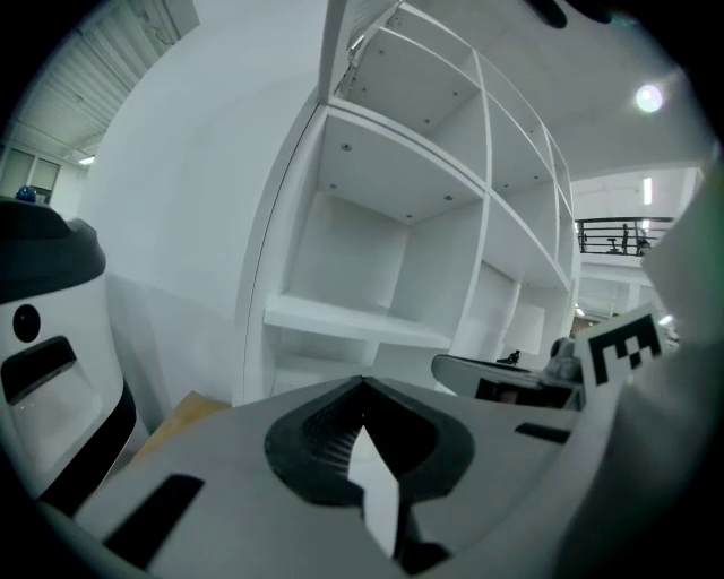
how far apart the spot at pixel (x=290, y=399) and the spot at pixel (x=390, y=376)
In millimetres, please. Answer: 355 mm
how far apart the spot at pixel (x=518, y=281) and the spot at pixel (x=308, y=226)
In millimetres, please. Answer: 922 mm
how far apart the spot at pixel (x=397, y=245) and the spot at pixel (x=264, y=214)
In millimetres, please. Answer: 370 mm
